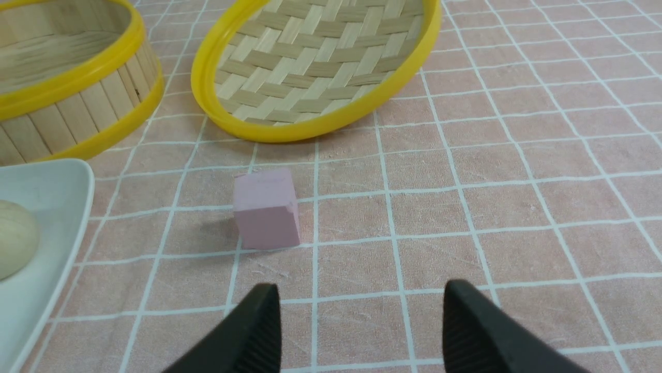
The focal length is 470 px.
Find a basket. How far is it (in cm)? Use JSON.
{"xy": [304, 61], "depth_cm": 42.8}
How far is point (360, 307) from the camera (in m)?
0.25
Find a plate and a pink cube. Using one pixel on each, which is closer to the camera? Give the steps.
Plate: pixel (49, 187), depth ≈ 33.1 cm
Pink cube: pixel (265, 207), depth ≈ 26.9 cm
Comparison: 26.9 < 33.1
Answer: pink cube
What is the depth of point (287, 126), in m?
0.35
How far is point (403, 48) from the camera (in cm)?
38.5
